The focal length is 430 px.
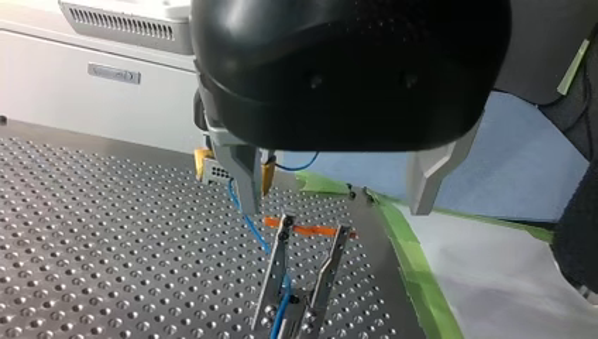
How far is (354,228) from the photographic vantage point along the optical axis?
0.557 m

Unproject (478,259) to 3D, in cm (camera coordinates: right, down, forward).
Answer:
(23.4, 10.2, 57.5)

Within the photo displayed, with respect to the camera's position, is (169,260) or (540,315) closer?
(169,260)

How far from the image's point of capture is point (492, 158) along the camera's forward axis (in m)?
0.886

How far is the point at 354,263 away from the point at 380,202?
197 millimetres

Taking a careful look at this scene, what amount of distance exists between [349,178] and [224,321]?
420mm

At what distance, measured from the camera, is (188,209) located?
49.4cm

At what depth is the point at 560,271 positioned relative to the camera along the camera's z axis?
65.6 cm

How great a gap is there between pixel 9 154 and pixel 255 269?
33.4 centimetres

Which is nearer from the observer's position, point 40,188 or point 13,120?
point 40,188

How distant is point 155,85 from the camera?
1.043 metres

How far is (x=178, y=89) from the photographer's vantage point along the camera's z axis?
1.056 m

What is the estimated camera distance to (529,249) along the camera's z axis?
2.170ft

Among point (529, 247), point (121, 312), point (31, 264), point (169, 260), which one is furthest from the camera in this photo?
point (529, 247)

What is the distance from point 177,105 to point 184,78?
0.070 metres

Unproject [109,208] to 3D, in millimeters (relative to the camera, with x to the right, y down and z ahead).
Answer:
(-206, 27, 456)

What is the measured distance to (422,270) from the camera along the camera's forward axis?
1.642ft

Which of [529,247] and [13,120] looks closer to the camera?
[13,120]

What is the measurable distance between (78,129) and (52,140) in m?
0.538

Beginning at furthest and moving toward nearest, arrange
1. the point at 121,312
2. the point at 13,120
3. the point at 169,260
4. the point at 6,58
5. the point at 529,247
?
the point at 6,58 → the point at 529,247 → the point at 13,120 → the point at 169,260 → the point at 121,312

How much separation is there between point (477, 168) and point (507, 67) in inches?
16.28

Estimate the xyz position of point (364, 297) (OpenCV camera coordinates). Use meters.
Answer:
(0.060, 0.113, 0.424)

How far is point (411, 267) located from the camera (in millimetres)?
499
